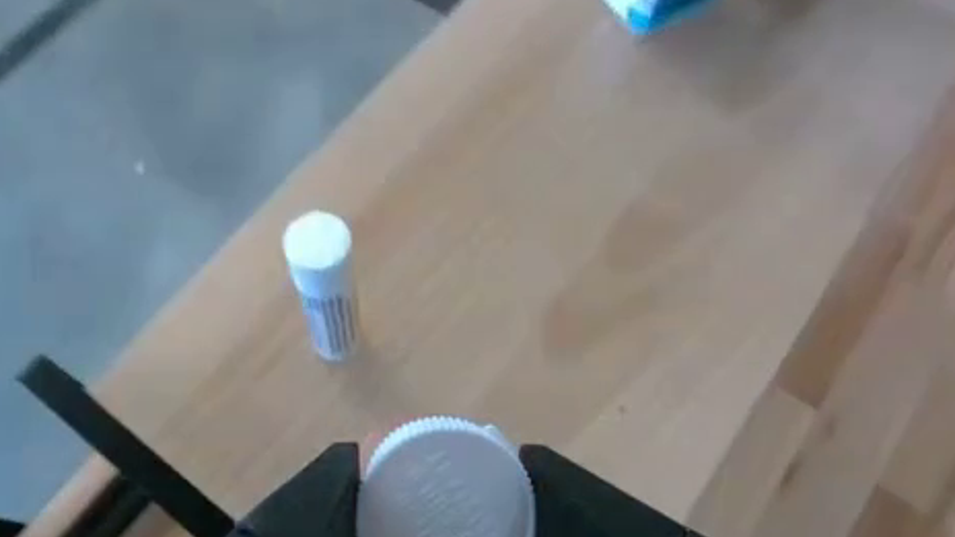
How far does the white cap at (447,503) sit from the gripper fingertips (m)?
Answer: 0.017 m.
